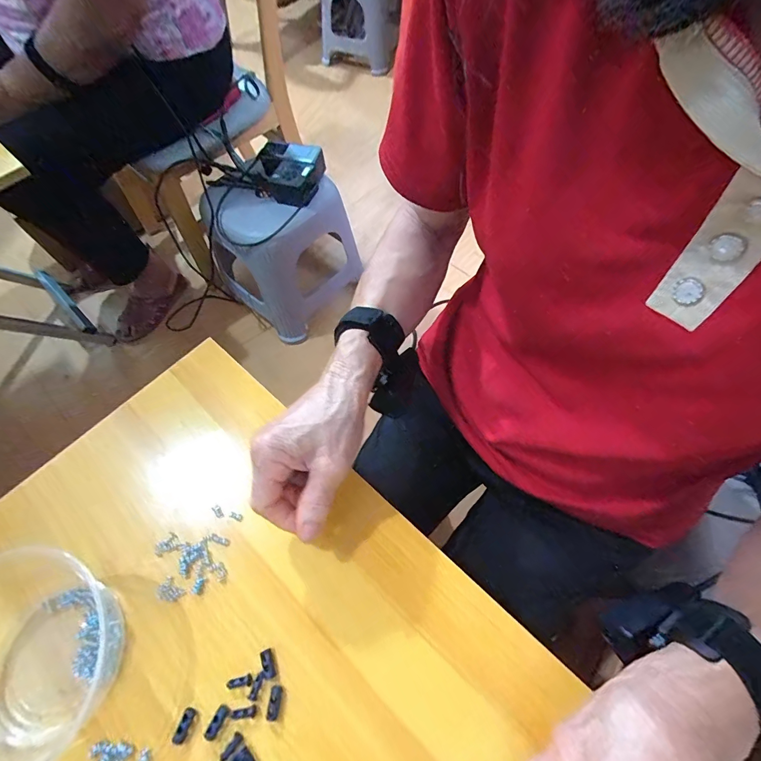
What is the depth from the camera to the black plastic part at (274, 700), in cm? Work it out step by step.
Edges: (278, 684), (271, 721)
Actual size parallel to the image plane ≈ 2.6 cm
Size in pixels = √((278 − 271)² + (721 − 684)²) = 38 px
Focal length ≈ 390 px
Distance from the camera = focal length × actual size / size in pixels = 390 × 2.6 / 38 = 26.7 cm
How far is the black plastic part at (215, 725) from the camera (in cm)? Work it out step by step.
Edges: (227, 705), (207, 740)
Actual size parallel to the image plane ≈ 2.7 cm
Size in pixels = √((227 − 207)² + (740 − 705)²) = 40 px
Distance from the camera = focal length × actual size / size in pixels = 390 × 2.7 / 40 = 26.3 cm
